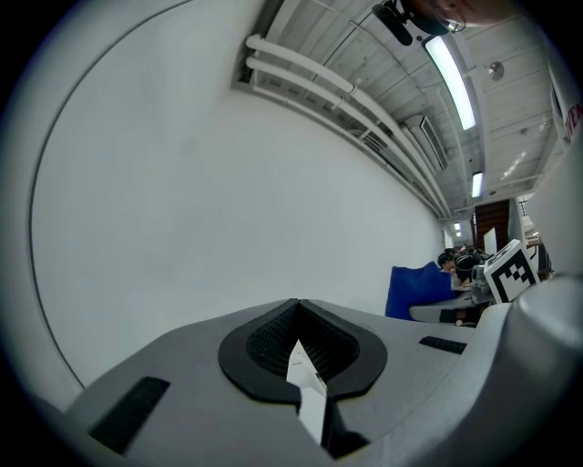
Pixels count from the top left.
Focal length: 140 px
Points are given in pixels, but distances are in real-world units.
Q1. Please determine how far apart the spot at pixel (320, 217) and the spot at pixel (287, 320) are.
A1. 102.1 cm

Q2. How far away from the viewer does the spot at pixel (303, 268) sit?
A2. 94.9 cm

Q3. Give me the direct distance from the spot at pixel (303, 268) to the spot at pixel (255, 248).
A3. 36.7 cm

Q4. What's the depth to the spot at pixel (255, 248)?
A4. 80.9 cm

